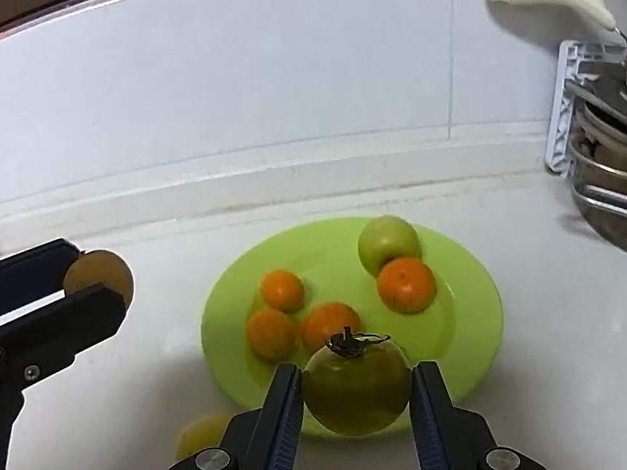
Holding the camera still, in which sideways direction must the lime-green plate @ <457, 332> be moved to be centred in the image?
left
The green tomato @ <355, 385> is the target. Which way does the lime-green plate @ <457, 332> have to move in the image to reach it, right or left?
left
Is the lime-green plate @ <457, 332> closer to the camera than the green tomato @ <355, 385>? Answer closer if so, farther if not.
farther
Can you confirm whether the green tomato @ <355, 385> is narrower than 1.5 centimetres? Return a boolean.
false
